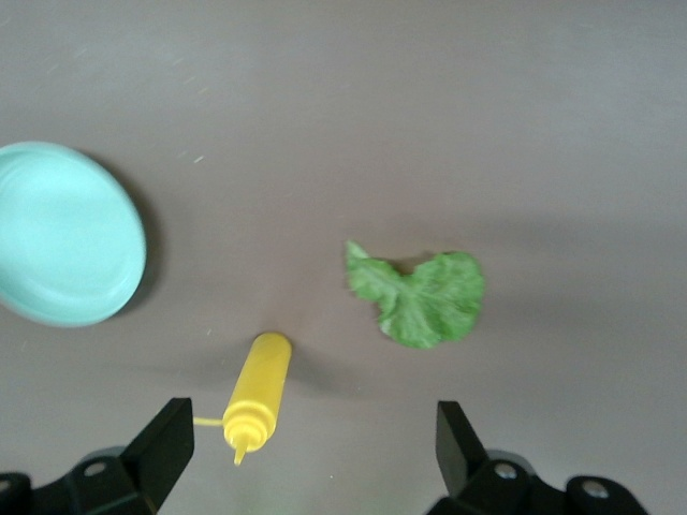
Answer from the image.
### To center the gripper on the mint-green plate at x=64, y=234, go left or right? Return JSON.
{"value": "left"}

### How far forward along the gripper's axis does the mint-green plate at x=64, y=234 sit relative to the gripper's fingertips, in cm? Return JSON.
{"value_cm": 31.0}

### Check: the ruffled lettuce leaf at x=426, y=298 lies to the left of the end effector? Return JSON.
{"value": false}

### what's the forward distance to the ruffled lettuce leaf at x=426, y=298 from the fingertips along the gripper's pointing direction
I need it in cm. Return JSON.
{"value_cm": 29.8}

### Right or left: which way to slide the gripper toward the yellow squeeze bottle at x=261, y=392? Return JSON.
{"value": "left"}

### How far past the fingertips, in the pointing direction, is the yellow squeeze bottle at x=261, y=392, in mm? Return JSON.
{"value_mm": 219}

